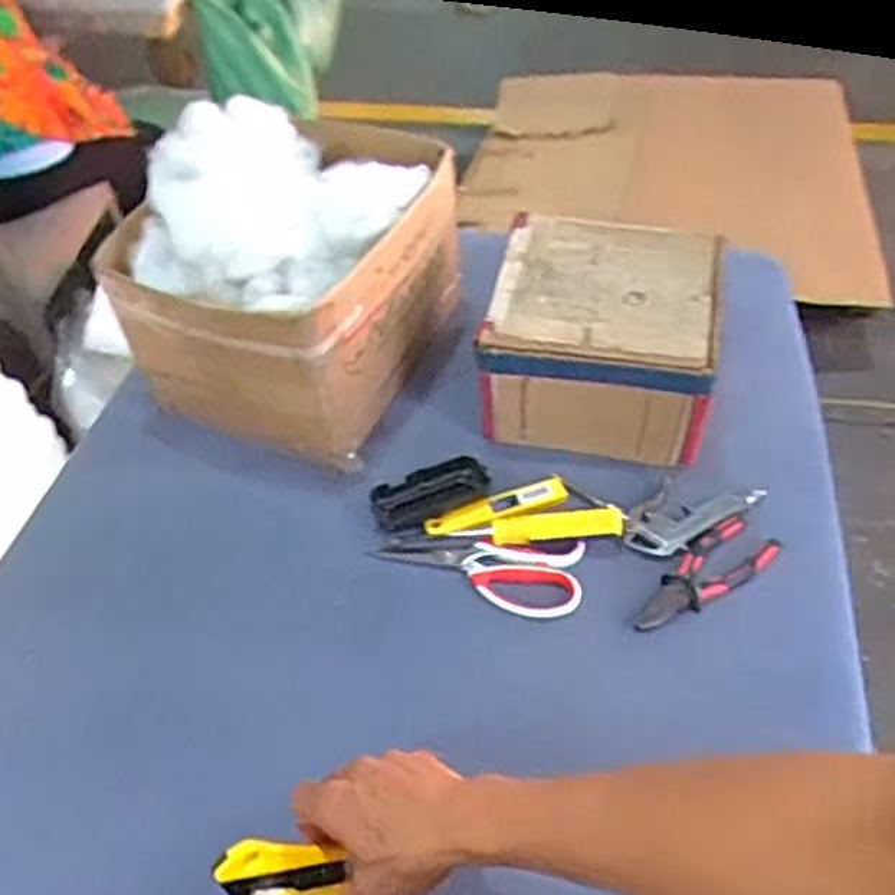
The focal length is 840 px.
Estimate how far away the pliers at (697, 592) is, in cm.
72.5
